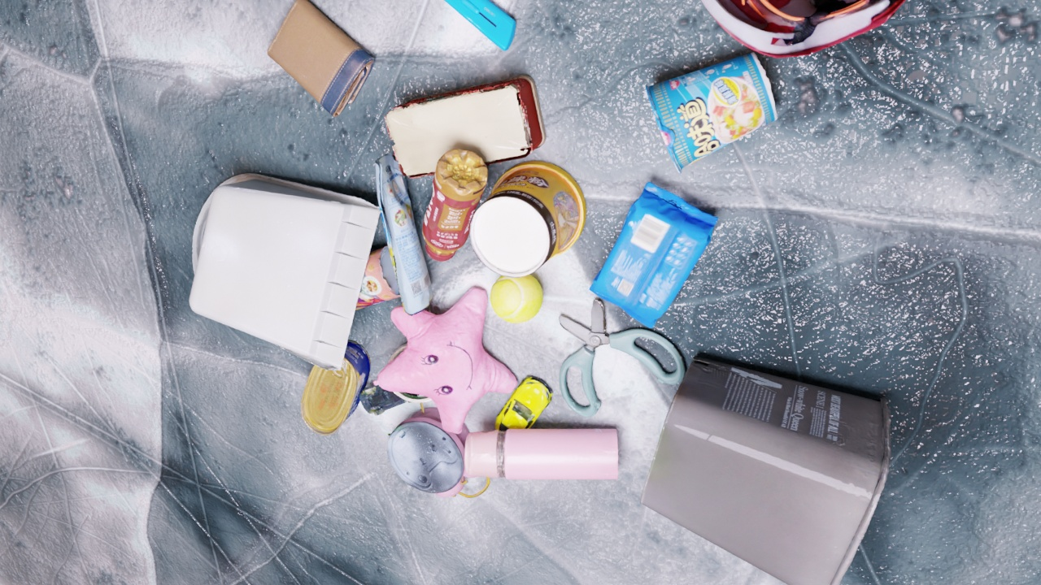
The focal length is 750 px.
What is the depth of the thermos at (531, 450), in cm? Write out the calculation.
Edges: (464, 453), (618, 453)
Real size parallel to the image plane ≈ 20.4 cm
Size in the image = 618 - 464 = 154 px
Distance from the camera = focal length · real size / size in the image = 750 · 20.4 / 154 = 99.4 cm
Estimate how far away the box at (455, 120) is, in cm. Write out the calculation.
Edges: (392, 145), (540, 112)
Real size parallel to the image plane ≈ 17.3 cm
Size in the image = √((540 - 392)² + (145 - 112)²) = 152 px
Distance from the camera = focal length · real size / size in the image = 750 · 17.3 / 152 = 85.4 cm
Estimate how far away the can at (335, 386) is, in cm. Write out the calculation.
Edges: (353, 340), (316, 432)
Real size parallel to the image plane ≈ 14.3 cm
Size in the image = √((353 - 316)² + (432 - 340)²) = 99 px
Distance from the camera = focal length · real size / size in the image = 750 · 14.3 / 99 = 108.3 cm
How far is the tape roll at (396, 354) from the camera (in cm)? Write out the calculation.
Edges: (399, 346), (423, 402)
Real size parallel to the image plane ≈ 8.5 cm
Size in the image = √((423 - 399)² + (402 - 346)²) = 61 px
Distance from the camera = focal length · real size / size in the image = 750 · 8.5 / 61 = 104.5 cm
